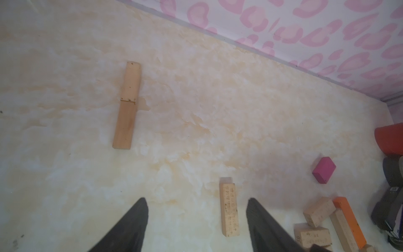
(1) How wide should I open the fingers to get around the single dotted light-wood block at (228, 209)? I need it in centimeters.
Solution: approx. 2.9 cm
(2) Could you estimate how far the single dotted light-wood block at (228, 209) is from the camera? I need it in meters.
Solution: approx. 0.242 m
